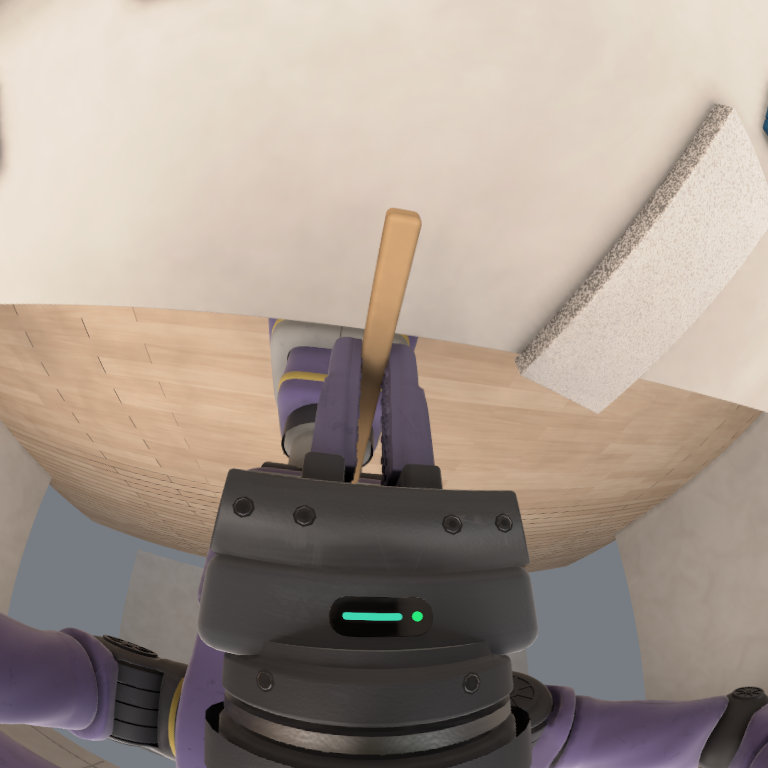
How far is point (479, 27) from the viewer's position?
9.1 centimetres

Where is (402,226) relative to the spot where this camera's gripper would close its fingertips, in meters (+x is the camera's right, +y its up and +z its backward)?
(0.010, 0.032, 0.047)

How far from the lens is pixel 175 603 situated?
4196 millimetres

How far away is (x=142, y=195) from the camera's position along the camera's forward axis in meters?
0.150

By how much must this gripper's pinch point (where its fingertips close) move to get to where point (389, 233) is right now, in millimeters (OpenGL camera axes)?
(6, 30, 46)

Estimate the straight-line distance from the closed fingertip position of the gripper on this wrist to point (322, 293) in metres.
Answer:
0.104

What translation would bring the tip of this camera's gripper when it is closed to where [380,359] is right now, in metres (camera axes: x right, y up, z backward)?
(0.003, -0.002, 0.013)

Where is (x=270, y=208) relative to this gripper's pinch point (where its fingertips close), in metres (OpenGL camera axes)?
(-0.063, 0.094, -0.039)

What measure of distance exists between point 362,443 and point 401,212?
0.106m

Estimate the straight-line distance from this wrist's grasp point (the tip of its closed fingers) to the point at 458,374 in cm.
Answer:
123.2

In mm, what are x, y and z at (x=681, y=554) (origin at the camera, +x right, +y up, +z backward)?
(3433, -1967, -2312)

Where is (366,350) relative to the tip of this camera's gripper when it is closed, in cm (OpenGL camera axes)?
(-0.2, 0.1, 1.5)

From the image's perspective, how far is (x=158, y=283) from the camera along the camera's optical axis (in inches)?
7.82

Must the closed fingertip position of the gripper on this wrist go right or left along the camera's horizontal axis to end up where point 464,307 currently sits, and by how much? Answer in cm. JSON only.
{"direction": "right", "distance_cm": 6.1}

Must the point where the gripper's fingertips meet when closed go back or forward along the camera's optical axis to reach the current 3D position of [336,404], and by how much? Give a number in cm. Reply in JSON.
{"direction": "back", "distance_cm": 3.3}

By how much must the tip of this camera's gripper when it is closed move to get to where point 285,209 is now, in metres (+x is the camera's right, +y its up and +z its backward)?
(-0.054, 0.093, -0.041)

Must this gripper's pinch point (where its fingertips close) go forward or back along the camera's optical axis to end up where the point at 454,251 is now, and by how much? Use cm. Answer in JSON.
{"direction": "forward", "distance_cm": 6.2}

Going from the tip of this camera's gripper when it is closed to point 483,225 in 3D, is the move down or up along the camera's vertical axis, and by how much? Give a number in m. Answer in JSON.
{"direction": "up", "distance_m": 0.086}
